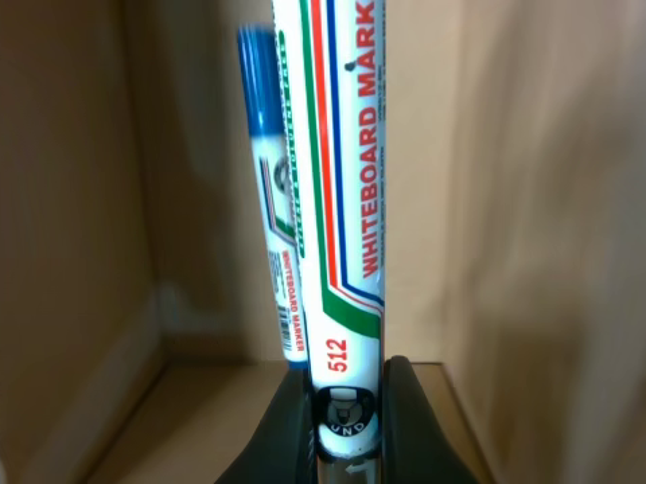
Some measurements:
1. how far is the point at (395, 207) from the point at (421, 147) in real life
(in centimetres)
2.6 centimetres
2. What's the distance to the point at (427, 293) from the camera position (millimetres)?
190 millimetres
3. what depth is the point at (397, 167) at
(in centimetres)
17.4 centimetres
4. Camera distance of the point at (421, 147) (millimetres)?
171 millimetres
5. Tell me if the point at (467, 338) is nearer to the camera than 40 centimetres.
yes
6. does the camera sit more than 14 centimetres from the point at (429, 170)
yes
